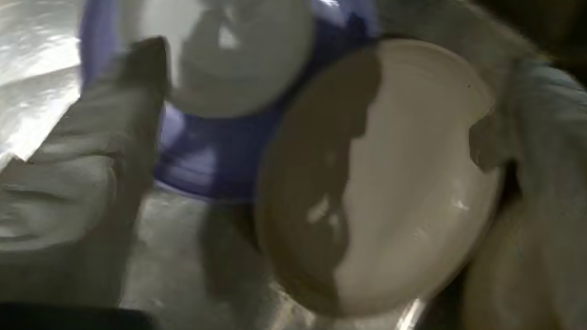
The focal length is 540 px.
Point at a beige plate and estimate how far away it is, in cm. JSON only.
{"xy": [378, 198], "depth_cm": 35.9}
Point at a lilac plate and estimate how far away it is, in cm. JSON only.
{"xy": [209, 146], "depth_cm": 34.8}
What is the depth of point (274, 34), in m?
0.341
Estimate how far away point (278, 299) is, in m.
0.373
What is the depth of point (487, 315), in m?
0.362
